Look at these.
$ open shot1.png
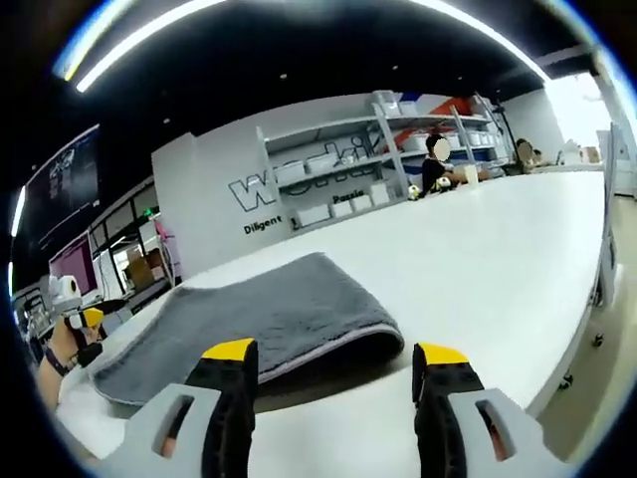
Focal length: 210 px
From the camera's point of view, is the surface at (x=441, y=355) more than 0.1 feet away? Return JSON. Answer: {"result": true}
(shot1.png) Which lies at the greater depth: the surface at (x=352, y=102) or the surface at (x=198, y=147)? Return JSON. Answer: {"result": "surface at (x=352, y=102)"}
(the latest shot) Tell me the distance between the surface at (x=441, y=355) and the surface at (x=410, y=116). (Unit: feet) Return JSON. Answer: {"result_ft": 10}
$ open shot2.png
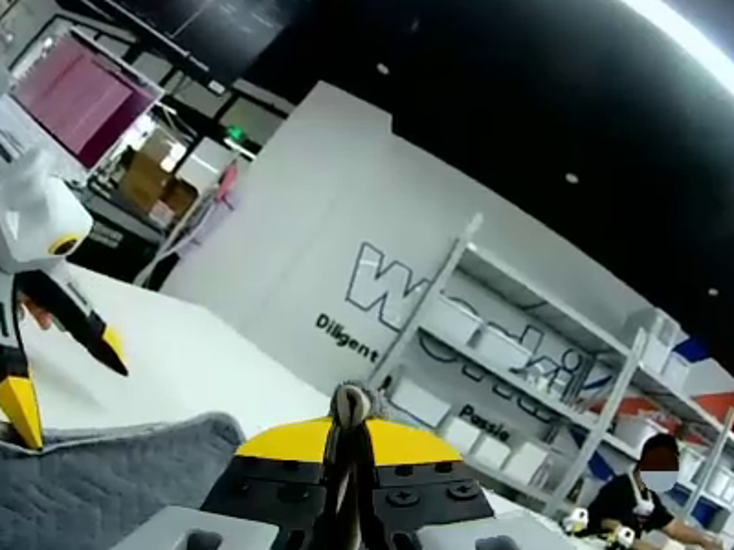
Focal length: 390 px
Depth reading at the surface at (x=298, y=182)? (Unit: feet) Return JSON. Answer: {"result_ft": 9}
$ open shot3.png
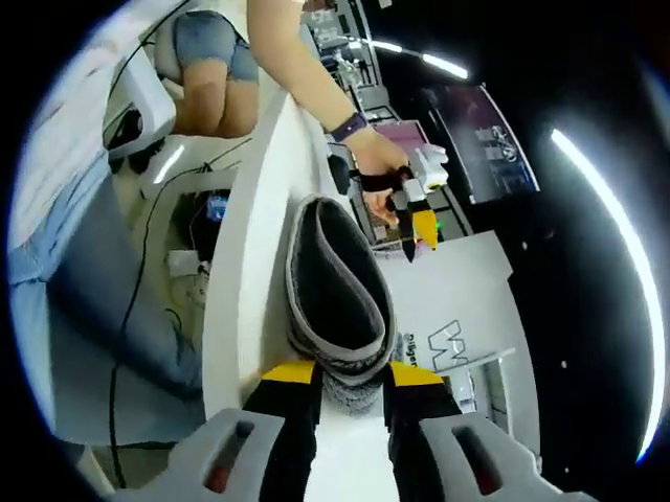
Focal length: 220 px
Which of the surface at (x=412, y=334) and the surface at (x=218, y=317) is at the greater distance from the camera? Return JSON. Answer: {"result": "surface at (x=412, y=334)"}
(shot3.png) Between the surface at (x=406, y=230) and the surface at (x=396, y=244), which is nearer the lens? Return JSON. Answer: {"result": "surface at (x=406, y=230)"}
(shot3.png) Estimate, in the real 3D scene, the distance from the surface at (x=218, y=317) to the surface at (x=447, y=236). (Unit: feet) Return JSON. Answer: {"result_ft": 13}
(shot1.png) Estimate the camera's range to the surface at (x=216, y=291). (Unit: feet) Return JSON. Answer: {"result_ft": 1}
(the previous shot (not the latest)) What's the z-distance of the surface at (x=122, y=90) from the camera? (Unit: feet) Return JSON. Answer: {"result_ft": 2}
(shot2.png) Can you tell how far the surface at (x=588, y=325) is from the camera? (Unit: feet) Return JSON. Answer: {"result_ft": 7}
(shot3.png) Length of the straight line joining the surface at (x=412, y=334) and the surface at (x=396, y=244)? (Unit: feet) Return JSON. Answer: {"result_ft": 4}
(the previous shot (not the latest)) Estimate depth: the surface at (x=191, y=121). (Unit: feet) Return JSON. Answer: {"result_ft": 12}
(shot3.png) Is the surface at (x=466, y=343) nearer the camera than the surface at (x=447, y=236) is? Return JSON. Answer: {"result": true}
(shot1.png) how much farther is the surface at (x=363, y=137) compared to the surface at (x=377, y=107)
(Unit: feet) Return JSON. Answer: {"result_ft": 2}
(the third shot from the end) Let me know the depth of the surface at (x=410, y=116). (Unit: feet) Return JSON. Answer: {"result_ft": 8}
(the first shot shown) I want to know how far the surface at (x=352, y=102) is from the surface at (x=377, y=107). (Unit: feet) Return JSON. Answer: {"result_ft": 3}
